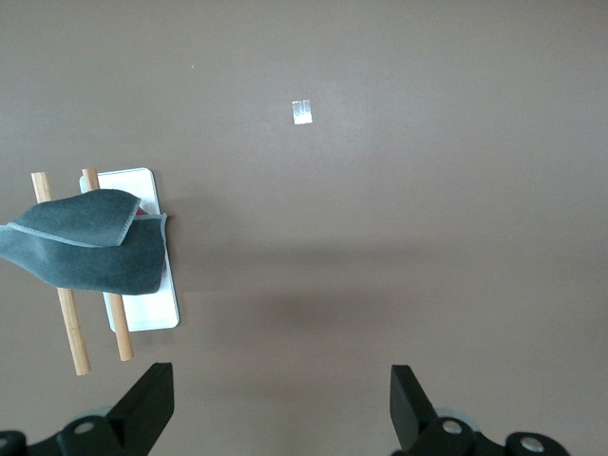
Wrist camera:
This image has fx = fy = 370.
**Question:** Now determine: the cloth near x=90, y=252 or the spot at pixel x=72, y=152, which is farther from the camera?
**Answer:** the spot at pixel x=72, y=152

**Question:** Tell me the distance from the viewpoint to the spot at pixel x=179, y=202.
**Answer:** 53.6 cm

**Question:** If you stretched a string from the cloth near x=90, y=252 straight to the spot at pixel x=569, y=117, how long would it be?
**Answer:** 63.6 cm

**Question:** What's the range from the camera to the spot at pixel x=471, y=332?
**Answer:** 54.9 cm

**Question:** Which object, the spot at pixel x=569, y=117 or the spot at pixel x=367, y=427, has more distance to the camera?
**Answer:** the spot at pixel x=367, y=427

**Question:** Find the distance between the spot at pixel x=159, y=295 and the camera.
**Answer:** 55.4 cm

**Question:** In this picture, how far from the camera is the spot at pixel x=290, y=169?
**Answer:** 52.1 cm

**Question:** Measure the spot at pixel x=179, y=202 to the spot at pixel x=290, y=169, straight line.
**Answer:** 17.0 cm

